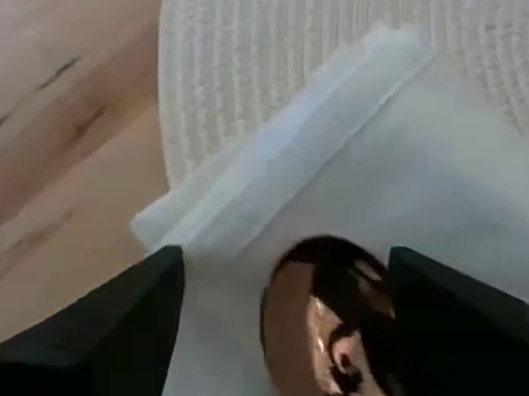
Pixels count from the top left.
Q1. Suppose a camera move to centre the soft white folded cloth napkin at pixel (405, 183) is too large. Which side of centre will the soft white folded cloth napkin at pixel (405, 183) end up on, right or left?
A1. left

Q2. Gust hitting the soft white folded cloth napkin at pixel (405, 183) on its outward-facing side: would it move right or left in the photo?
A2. left

